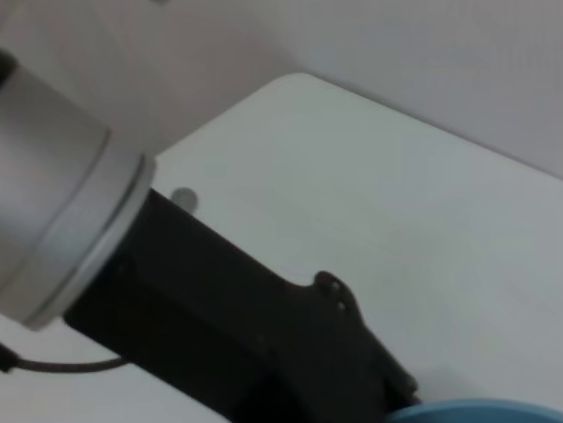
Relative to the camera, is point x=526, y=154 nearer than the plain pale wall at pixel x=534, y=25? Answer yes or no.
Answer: no
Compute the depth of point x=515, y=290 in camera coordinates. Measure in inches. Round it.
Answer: About 18 in from the camera.
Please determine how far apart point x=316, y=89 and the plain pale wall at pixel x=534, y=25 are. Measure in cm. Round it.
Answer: Estimated: 26 cm.
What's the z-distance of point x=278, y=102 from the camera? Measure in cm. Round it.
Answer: Roughly 69 cm from the viewpoint.
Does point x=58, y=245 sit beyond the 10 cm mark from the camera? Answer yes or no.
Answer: yes
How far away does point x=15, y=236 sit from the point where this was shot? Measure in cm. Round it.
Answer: It's 23 cm away.
